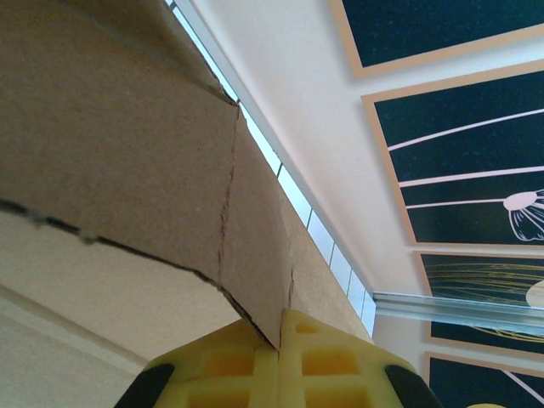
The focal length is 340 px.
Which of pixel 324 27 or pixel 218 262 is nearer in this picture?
pixel 218 262

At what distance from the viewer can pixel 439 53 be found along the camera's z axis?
0.939 ft

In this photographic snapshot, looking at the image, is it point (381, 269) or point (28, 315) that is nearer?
point (28, 315)

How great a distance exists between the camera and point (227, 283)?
0.066 m

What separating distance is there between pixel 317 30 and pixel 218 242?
0.939 ft

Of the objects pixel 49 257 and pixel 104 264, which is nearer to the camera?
pixel 49 257

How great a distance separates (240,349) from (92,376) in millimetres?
177

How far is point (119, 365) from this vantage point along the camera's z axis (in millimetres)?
212

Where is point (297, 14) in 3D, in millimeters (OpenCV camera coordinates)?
(23, -166, 289)

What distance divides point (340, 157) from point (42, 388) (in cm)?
36.7

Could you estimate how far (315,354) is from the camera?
71 millimetres

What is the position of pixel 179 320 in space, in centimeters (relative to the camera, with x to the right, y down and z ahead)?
(-6.6, 8.3, 24.4)

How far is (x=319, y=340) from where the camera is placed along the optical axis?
7.4cm

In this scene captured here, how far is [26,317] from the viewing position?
172mm

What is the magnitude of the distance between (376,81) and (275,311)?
30.2 cm

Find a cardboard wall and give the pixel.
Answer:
(171, 170)

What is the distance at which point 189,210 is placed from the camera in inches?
2.55

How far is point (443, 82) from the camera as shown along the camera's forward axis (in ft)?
1.010
